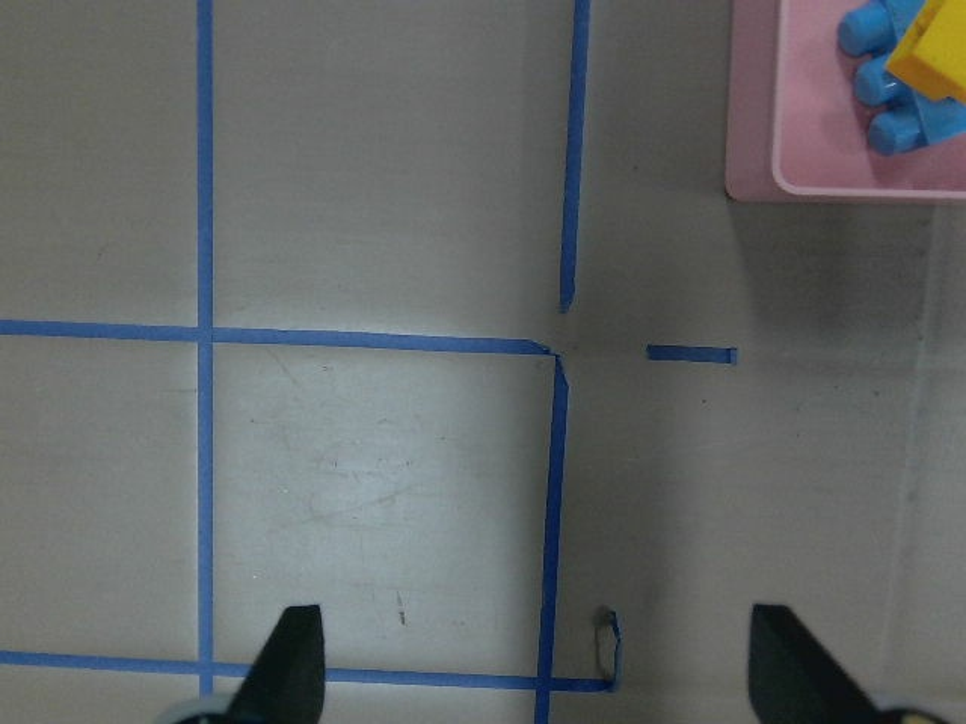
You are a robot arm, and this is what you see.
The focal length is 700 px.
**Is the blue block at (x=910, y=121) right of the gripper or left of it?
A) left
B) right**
B

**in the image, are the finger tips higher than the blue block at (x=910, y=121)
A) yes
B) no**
B

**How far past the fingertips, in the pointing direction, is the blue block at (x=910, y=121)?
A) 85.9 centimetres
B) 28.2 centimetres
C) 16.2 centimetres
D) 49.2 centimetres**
B

